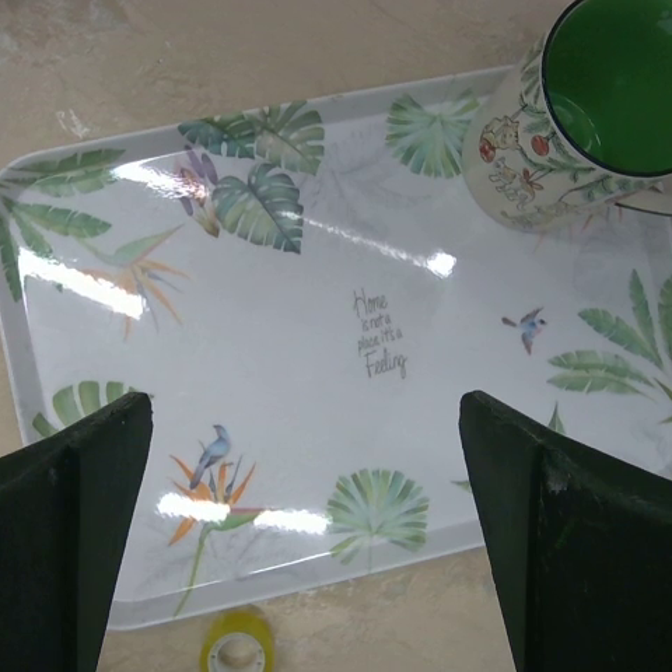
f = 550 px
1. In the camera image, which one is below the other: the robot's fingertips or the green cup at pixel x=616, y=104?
the robot's fingertips
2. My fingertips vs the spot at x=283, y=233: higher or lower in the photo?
lower
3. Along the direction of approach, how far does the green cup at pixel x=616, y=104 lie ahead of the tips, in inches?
9.8
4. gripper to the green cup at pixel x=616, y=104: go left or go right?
right
